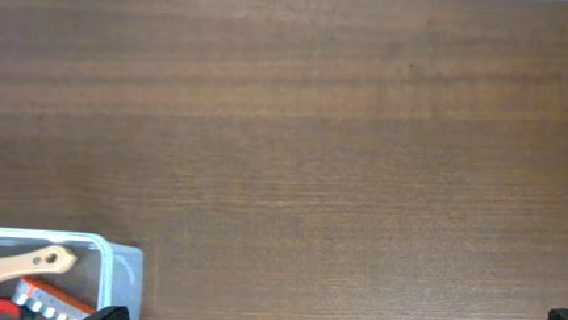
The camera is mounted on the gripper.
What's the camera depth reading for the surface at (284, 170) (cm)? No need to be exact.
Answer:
The image puts the surface at (284, 170) at a depth of 45 centimetres.
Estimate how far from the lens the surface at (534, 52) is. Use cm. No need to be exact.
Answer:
The surface at (534, 52) appears at a camera distance of 46 centimetres.
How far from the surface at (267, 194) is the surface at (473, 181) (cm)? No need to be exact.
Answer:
A straight line from the surface at (473, 181) to the surface at (267, 194) would be 22 centimetres long.
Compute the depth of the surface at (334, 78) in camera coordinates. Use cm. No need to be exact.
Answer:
Looking through the camera, the surface at (334, 78) is about 47 centimetres away.
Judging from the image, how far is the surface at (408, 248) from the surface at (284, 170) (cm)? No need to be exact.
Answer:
From the surface at (408, 248) to the surface at (284, 170) it is 15 centimetres.
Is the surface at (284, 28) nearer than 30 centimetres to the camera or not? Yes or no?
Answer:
No
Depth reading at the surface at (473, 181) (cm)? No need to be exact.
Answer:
The camera depth at the surface at (473, 181) is 43 centimetres.
